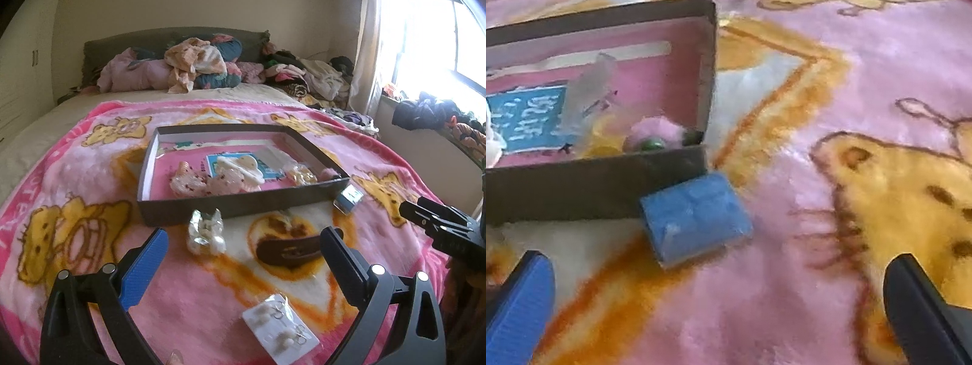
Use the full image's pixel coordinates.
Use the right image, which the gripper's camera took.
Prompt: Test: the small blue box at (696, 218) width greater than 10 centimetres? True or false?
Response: false

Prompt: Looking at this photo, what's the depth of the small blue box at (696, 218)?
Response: 20.6 centimetres

